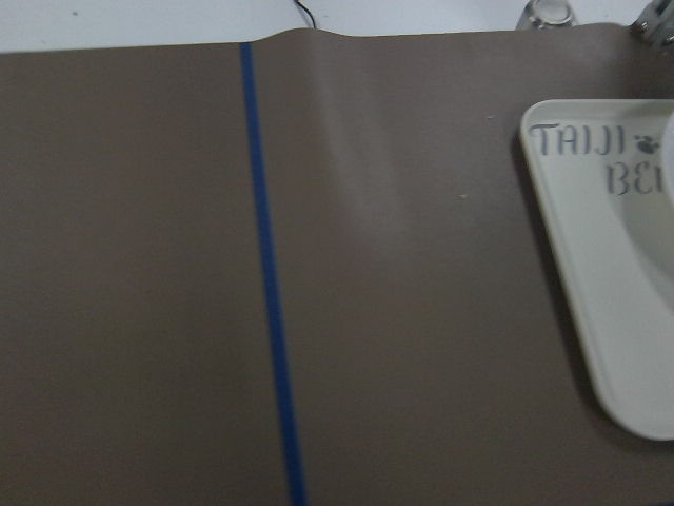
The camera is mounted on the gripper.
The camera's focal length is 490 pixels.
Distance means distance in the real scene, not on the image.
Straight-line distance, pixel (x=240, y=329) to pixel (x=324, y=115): 188 mm.
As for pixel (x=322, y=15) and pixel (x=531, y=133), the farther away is pixel (x=322, y=15).
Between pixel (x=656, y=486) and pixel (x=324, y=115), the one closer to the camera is pixel (x=656, y=486).
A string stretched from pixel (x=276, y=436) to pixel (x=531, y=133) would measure 308 mm.
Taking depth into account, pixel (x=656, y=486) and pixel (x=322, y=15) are 567 mm apart.
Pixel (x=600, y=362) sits 330 mm from the camera.
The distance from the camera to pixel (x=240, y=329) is 328 mm.
